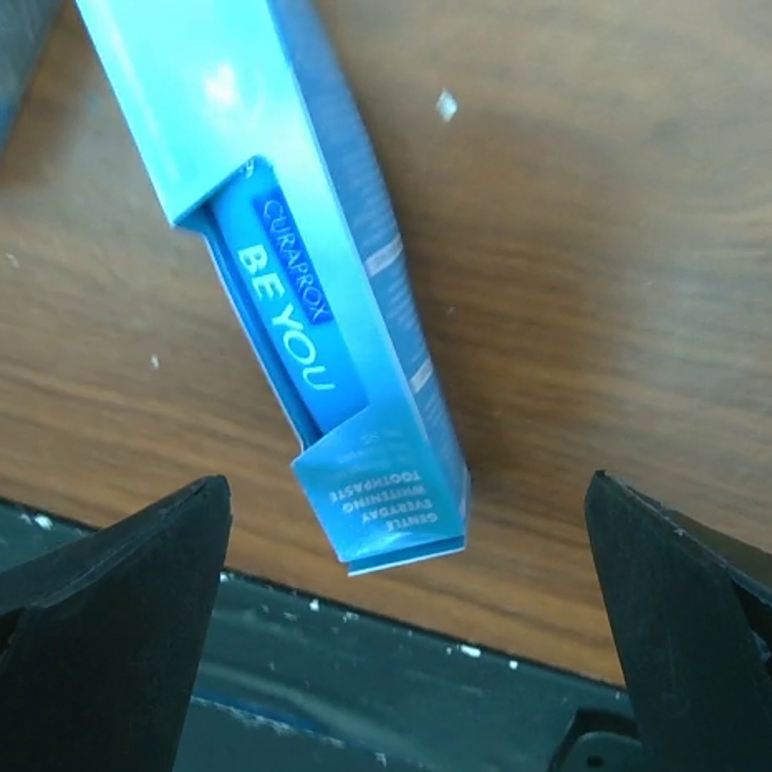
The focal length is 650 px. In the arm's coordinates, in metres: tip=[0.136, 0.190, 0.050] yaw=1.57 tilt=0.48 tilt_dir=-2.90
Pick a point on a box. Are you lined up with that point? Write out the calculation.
Box: pixel (231, 90)
Going straight down, the gripper lands at: (412, 464)
Gap right in the image ≈ -0.036 m
Gap up in the image ≈ 0.083 m
Image right, in the arm's axes = (cos(yaw), sin(yaw)) = (cos(1.57), sin(1.57)) = (0.001, 1.000)
Image up, in the arm's axes = (-sin(yaw), cos(yaw)) = (-1.000, 0.001)
Move = gap right × image right + gap up × image up = -0.036 × (0.001, 1.000) + 0.083 × (-1.000, 0.001) = (-0.083, -0.036) m
Goal = tip + move = (0.136, 0.190) + (-0.083, -0.036) = (0.053, 0.154) m
Distance to move = √((-0.083)² + (-0.036)²) = 0.090 m
Lined up (within 0.02 m)? 0.090 ≥ 0.02, so no
